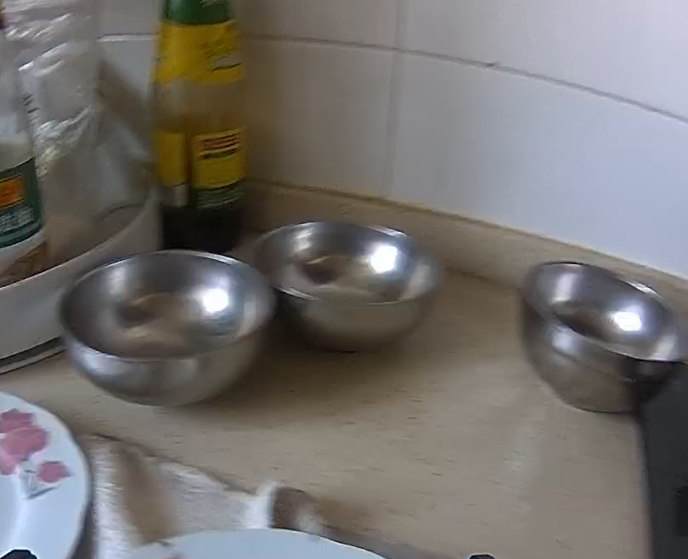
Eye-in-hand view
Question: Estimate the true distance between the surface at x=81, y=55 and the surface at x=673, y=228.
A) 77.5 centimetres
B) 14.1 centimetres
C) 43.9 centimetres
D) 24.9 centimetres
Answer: C) 43.9 centimetres

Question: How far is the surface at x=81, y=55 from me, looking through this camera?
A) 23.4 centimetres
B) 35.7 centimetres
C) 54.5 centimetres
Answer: B) 35.7 centimetres

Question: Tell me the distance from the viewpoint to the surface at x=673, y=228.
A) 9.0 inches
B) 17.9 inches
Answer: B) 17.9 inches

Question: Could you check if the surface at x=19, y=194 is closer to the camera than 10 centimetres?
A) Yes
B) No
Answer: B) No

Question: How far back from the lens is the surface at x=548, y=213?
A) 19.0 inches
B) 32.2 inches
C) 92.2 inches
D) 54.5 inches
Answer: A) 19.0 inches

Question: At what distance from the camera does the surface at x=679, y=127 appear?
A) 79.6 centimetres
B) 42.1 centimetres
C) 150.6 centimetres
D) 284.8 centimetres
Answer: B) 42.1 centimetres

